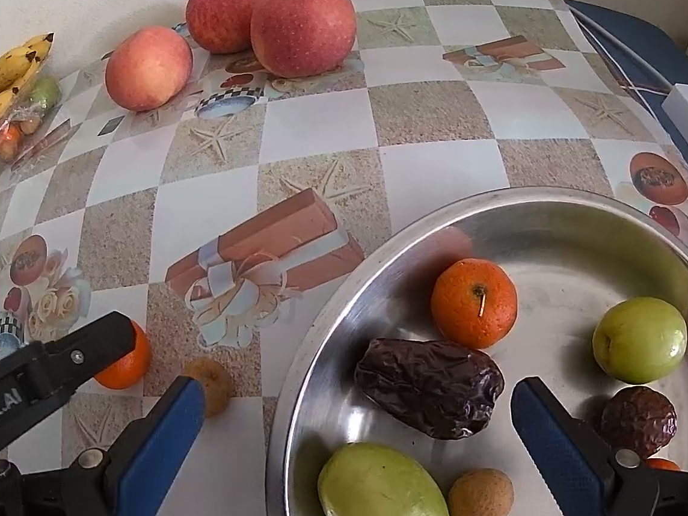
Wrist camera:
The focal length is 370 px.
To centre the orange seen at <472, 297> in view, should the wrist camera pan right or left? right
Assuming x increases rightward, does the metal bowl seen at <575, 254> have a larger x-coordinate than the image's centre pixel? yes
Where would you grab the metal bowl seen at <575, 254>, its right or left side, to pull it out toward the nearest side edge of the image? right
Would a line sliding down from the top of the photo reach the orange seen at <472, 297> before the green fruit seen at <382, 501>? yes
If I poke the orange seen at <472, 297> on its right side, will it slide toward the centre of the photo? yes
